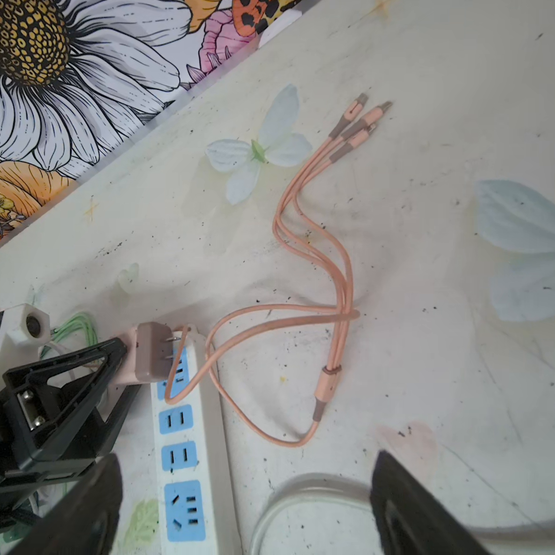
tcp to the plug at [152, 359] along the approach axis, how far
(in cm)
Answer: The remaining forward travel before the fingers are even with the plug at [152, 359] is 12.9 cm.
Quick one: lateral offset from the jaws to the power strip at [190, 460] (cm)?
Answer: Taken left-right from the claw, the power strip at [190, 460] is located 3.8 cm to the left.
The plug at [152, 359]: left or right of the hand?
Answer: To center on the plug at [152, 359], the arm must translate left.
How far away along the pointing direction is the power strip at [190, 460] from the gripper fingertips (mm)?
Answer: Looking down the gripper's axis, the fingertips are behind the power strip at [190, 460] by 91 mm.
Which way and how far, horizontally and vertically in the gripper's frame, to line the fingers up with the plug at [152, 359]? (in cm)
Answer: The sideways and vertical offset from the gripper's axis to the plug at [152, 359] is 6.8 cm to the left and 6.2 cm down.
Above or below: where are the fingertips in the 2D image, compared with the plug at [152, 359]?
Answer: The fingertips appear below the plug at [152, 359] in the 2D image.
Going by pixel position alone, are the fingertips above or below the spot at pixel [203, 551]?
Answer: In the photo, the fingertips are above the spot at pixel [203, 551].
